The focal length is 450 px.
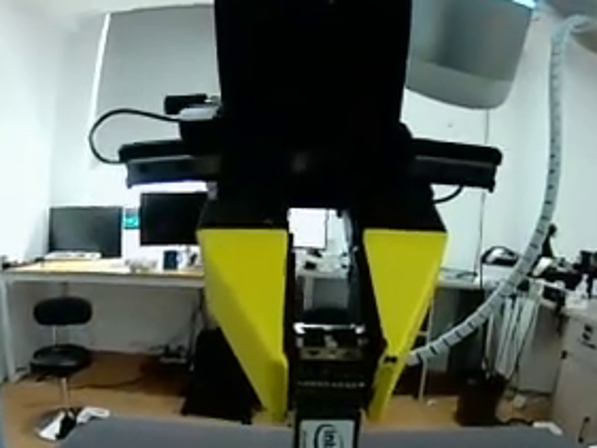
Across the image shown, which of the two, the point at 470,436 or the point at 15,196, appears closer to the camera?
the point at 470,436

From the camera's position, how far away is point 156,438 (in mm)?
483

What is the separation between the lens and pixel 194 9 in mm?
2963

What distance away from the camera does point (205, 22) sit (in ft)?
9.72

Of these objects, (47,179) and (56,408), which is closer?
(56,408)

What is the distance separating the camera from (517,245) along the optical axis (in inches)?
111.43

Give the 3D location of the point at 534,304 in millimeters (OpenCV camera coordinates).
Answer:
(1308, 382, 2209)

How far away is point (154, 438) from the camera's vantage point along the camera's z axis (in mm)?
483

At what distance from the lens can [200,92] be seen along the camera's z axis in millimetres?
2974

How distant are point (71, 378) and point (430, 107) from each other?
2.98m

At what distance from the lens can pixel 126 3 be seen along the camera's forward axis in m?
2.83

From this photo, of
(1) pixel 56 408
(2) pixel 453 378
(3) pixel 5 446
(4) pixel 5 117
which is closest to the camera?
(3) pixel 5 446

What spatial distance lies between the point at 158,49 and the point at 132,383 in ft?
7.59

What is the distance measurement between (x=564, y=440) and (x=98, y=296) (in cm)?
305.6

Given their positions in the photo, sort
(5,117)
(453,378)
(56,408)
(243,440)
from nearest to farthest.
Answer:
(243,440), (56,408), (5,117), (453,378)

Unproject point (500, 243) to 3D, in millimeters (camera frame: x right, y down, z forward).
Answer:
(1370, 74, 2846)

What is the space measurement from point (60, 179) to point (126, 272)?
125.7cm

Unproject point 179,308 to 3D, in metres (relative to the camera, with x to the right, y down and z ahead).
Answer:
(-0.817, 0.564, 2.953)

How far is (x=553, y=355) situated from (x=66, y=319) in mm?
2772

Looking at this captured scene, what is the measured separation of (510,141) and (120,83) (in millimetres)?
2762

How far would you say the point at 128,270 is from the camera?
7.751 ft

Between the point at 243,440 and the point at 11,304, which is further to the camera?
the point at 11,304

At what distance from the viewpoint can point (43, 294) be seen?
272.7cm
